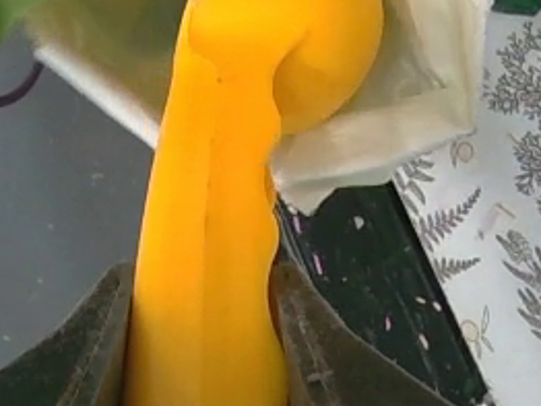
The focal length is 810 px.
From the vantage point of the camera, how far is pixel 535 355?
31.8 cm

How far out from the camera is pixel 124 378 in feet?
0.356

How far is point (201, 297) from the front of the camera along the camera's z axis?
122 millimetres

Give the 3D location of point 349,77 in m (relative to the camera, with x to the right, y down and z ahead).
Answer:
(0.018, -0.029, 0.188)

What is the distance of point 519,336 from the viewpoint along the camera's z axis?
1.056 ft

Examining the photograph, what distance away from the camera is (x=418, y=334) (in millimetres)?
362

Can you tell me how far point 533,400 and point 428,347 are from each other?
0.051 meters

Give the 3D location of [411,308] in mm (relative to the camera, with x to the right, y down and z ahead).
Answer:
(61, 46, 361)

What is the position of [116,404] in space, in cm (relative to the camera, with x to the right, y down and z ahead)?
(-1.9, 2.5, 10.1)

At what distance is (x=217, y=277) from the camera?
0.409 feet

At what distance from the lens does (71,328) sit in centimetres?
10.7

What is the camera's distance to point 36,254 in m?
0.610

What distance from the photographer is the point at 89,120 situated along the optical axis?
0.528 metres

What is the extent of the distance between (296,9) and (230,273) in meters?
0.074

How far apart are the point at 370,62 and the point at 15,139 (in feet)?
1.545

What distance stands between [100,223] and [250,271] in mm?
422
